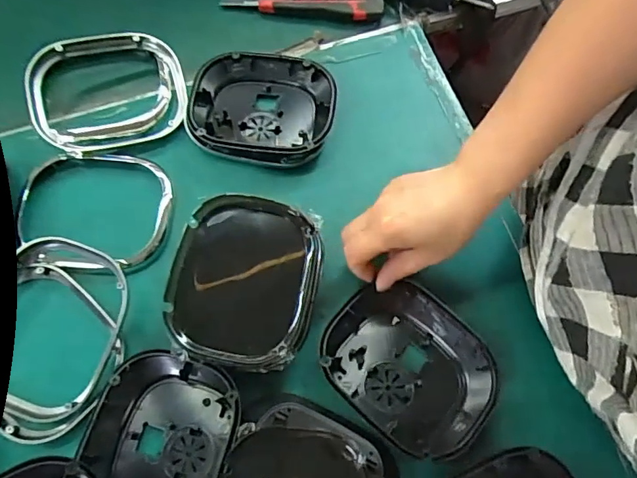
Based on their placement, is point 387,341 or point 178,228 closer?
point 387,341

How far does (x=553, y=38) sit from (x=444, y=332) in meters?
0.242

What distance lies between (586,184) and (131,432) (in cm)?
40.3

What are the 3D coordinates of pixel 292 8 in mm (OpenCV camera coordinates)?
(-29, -258, 560)

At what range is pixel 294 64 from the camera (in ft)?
1.685

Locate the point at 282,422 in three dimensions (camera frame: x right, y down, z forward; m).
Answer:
(-0.028, 0.141, 0.383)

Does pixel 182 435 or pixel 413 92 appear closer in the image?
pixel 182 435

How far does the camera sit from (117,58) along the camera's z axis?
1.720 ft

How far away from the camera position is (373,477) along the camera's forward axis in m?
0.381

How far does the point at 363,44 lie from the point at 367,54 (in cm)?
1.5

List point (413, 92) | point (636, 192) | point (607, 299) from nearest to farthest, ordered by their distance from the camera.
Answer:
point (636, 192) → point (607, 299) → point (413, 92)

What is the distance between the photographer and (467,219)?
37.3 cm

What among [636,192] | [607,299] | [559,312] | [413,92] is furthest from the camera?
[413,92]

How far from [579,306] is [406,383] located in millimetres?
153

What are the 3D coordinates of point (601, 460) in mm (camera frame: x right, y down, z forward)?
(241, 189, 424)

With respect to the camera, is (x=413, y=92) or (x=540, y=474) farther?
(x=413, y=92)

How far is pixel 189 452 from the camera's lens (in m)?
0.398

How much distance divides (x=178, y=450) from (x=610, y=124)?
0.409 metres

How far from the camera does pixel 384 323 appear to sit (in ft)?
1.431

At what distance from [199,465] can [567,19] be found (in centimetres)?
42.0

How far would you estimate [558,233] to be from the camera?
37.5 cm

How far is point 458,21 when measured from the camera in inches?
22.92

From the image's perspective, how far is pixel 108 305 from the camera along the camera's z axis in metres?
0.441
